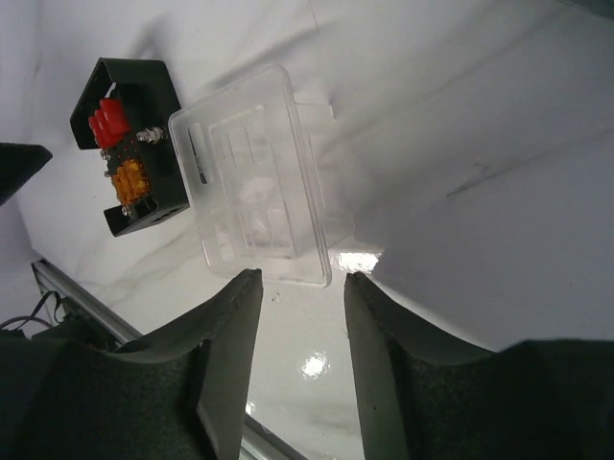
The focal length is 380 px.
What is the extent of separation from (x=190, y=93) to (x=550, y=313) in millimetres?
194

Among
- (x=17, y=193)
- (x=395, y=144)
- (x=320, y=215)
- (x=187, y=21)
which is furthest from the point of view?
(x=17, y=193)

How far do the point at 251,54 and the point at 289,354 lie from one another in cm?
15.5

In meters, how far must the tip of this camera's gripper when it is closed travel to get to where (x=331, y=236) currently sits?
0.027

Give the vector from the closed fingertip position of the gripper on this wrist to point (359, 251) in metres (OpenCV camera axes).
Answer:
(0.026, -0.010, 0.007)

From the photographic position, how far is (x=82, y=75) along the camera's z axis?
0.301 m

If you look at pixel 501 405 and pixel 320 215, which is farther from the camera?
pixel 320 215

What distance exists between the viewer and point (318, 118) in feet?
0.492

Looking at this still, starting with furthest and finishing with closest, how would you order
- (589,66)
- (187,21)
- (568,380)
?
(187,21) → (589,66) → (568,380)

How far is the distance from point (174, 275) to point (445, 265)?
21.9 cm

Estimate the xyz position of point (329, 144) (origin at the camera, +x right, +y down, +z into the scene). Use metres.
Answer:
(0.008, -0.035, 0.150)

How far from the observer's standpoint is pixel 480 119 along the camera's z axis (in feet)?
0.359

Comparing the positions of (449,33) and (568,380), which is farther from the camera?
(449,33)

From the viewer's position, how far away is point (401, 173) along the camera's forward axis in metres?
0.132

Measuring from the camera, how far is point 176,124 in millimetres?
180

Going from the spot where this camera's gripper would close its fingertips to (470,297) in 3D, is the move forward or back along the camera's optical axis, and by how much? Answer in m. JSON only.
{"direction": "back", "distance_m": 0.021}

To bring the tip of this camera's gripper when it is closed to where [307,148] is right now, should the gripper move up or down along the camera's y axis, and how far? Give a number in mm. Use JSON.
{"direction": "up", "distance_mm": 53}

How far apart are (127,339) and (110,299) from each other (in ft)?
0.167

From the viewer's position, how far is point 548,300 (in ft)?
0.363

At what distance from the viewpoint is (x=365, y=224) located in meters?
0.149

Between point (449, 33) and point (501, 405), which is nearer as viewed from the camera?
point (501, 405)

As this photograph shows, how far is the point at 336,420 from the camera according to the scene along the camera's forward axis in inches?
7.90

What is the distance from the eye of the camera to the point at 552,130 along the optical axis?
9.8cm

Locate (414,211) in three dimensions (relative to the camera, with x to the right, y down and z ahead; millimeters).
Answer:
(37, -8, 133)

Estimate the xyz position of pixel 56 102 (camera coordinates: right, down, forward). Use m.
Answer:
(-0.250, -0.129, 0.367)

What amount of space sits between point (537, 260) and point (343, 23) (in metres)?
0.100

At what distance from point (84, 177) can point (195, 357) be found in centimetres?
37.8
